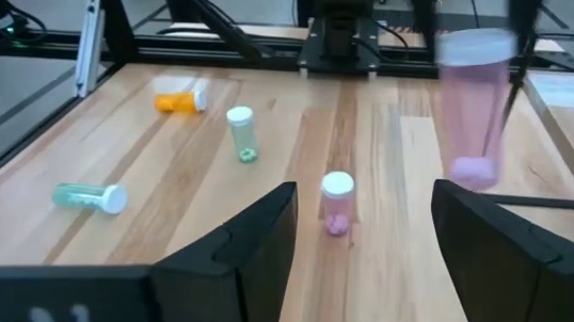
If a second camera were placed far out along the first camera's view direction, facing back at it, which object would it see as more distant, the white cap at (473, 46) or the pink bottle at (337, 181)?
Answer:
the white cap
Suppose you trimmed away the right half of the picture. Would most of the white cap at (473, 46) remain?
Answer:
no
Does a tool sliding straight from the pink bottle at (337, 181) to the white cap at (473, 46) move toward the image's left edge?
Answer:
no
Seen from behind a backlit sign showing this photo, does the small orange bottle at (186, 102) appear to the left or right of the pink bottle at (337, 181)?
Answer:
right
